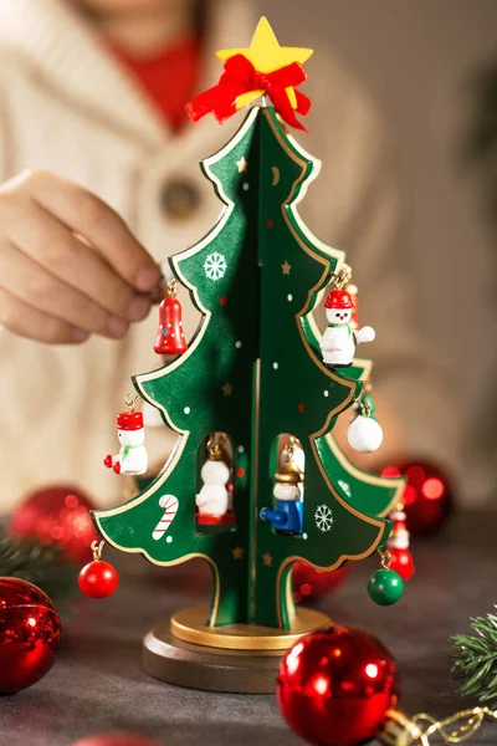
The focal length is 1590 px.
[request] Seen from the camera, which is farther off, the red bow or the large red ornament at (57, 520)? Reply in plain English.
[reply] Comparing the large red ornament at (57, 520) and the red bow, the more distant object is the large red ornament.
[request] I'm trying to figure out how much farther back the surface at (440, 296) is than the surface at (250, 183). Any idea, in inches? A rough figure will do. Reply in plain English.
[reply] The depth of the surface at (440, 296) exceeds that of the surface at (250, 183) by 15 inches.
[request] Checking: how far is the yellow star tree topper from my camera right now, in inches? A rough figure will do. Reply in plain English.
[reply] Relative to the camera, the yellow star tree topper sits at a depth of 27 inches.
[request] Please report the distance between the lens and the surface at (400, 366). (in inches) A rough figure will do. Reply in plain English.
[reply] In this image, the depth of the surface at (400, 366) is roughly 42 inches.
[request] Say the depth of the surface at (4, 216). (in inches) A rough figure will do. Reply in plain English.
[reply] In camera coordinates, the surface at (4, 216) has a depth of 32 inches.
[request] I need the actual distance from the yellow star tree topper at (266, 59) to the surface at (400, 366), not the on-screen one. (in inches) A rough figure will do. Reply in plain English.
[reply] The Euclidean distance from the yellow star tree topper at (266, 59) to the surface at (400, 366) measures 17 inches.
